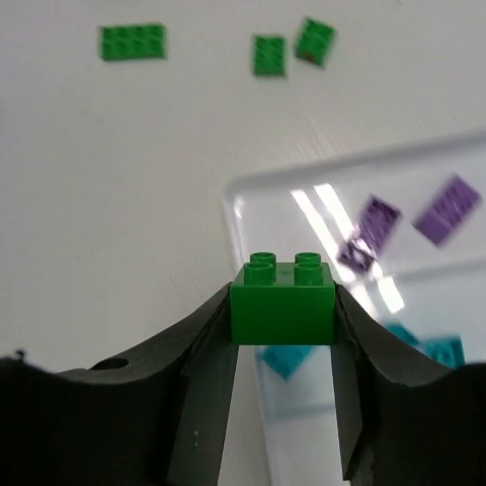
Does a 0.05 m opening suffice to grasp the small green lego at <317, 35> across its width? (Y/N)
Y
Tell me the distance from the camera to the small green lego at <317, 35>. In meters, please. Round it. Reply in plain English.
Relative to the camera, the small green lego at <317, 35> sits at a depth of 0.37 m.
